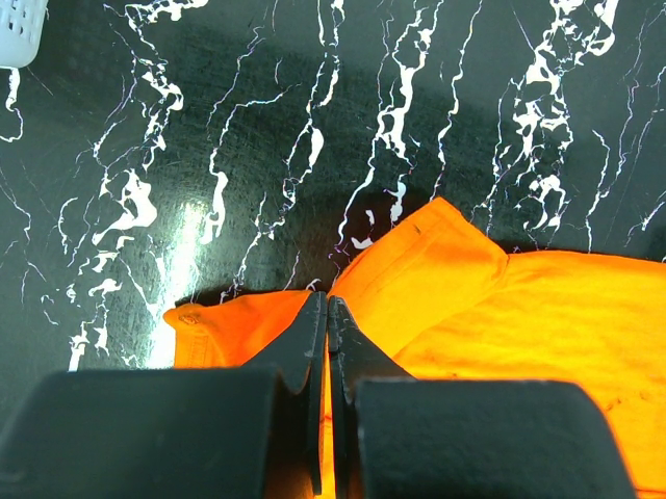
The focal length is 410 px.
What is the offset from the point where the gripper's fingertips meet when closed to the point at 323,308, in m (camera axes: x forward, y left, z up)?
(-0.018, 0.002, 0.002)

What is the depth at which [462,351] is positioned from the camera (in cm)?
30.3

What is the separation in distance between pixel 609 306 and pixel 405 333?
6.95 inches

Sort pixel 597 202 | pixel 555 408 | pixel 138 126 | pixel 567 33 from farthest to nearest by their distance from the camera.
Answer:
pixel 597 202 > pixel 567 33 > pixel 138 126 > pixel 555 408

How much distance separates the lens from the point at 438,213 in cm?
26.6

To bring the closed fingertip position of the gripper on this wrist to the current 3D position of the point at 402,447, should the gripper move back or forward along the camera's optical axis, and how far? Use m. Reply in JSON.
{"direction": "back", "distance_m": 0.114}

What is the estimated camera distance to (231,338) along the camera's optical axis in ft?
0.874

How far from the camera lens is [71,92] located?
0.264 meters

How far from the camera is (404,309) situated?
270 millimetres

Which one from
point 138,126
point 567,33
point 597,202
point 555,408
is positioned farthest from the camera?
point 597,202

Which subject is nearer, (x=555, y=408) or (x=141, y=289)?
(x=555, y=408)

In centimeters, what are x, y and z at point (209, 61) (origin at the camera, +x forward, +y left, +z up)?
(27.0, 8.4, 12.9)

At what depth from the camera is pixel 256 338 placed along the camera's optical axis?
272mm

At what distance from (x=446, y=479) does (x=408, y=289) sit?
240 millimetres

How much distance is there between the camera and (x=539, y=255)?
307 mm

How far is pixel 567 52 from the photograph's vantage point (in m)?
0.295

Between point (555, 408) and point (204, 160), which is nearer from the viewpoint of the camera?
point (555, 408)

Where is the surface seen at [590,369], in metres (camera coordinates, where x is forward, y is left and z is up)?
(0.329, -0.210, -0.095)

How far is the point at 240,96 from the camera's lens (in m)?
0.276

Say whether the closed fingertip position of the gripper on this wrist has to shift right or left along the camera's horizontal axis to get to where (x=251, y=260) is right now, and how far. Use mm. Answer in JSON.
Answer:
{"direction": "left", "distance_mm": 58}

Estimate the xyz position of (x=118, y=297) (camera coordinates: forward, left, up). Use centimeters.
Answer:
(28.8, 15.5, -3.2)

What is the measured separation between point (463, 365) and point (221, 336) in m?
0.180

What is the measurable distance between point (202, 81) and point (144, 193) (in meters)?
0.086

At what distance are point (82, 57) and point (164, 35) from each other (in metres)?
0.055

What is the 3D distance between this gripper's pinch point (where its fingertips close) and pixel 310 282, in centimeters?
15.3

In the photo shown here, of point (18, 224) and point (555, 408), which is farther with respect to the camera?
point (18, 224)
